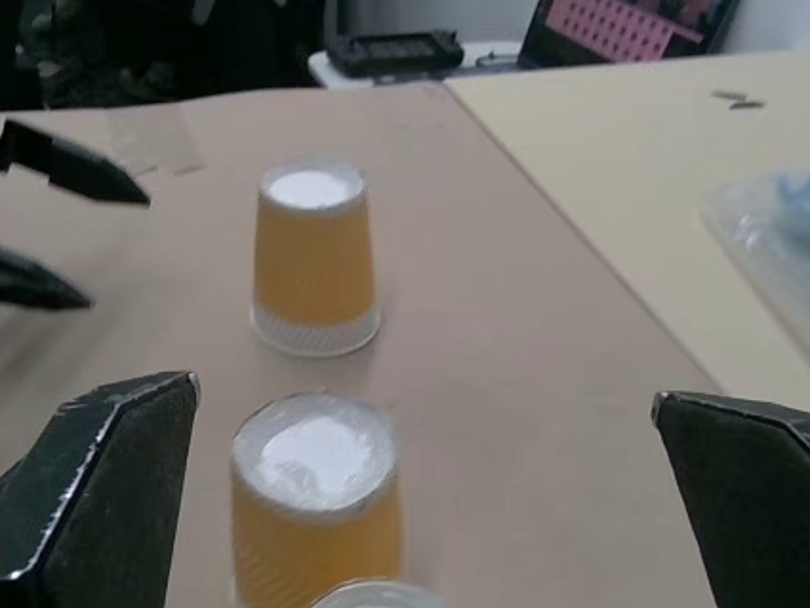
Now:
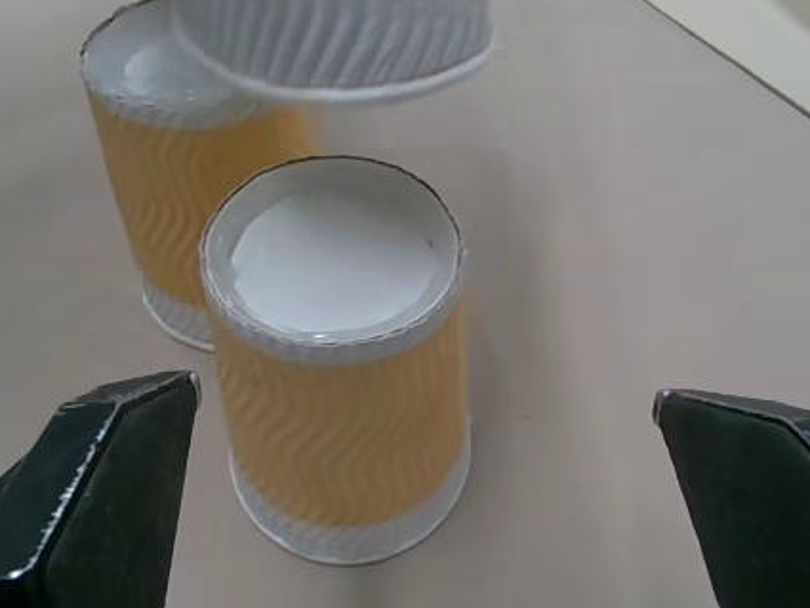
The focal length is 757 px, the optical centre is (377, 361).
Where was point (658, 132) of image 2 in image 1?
hidden
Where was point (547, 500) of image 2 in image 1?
out of view
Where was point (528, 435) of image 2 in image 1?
out of view
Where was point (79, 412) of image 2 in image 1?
on the gripper
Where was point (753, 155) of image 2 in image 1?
hidden
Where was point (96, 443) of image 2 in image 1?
on the gripper
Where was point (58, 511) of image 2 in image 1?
on the gripper
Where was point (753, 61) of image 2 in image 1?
out of view
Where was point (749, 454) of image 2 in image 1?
on the gripper
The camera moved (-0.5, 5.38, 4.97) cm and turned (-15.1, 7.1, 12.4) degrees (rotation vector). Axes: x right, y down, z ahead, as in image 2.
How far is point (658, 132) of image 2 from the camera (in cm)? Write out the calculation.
Same point in image 1: hidden, so can't triangulate
Estimated depth ≈ 29.8 cm
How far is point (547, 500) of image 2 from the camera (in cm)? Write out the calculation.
Same point in image 1: out of view, so can't triangulate
Estimated depth ≈ 20.6 cm
